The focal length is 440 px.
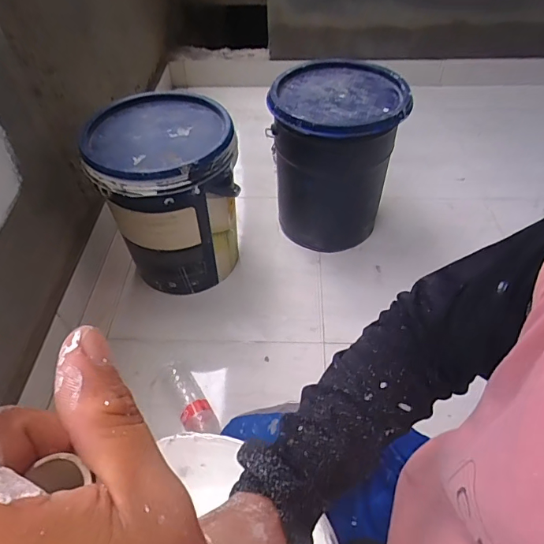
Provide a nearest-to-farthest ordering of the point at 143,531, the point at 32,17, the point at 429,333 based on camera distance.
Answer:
the point at 143,531, the point at 429,333, the point at 32,17

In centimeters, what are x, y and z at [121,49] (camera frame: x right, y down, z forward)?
(-42.5, -63.0, 124.4)

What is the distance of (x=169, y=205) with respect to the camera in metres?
0.841

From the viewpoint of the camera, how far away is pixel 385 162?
0.938 metres

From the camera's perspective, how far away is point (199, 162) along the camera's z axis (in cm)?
80.4

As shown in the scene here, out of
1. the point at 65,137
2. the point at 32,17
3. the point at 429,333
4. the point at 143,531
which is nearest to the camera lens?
the point at 143,531

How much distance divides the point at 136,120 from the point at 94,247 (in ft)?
1.098

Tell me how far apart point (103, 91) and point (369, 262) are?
32.29 inches

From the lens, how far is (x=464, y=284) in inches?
13.28

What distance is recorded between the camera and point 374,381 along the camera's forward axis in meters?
0.363

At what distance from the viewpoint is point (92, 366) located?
137 millimetres

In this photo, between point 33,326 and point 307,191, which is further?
point 307,191

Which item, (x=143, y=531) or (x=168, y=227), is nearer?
(x=143, y=531)

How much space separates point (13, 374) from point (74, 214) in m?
0.358

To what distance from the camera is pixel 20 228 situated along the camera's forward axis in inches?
33.55

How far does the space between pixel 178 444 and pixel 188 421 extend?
34.9 centimetres

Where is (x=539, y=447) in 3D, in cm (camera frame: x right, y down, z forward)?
(13.3, 8.7, 21.9)

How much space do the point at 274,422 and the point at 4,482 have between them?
610 mm

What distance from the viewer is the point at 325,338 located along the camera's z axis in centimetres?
98.6

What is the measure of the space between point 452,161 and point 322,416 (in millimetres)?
1225

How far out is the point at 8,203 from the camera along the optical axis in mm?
764

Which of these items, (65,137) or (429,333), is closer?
(429,333)

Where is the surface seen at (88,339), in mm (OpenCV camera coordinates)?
(-59, 22, 141)
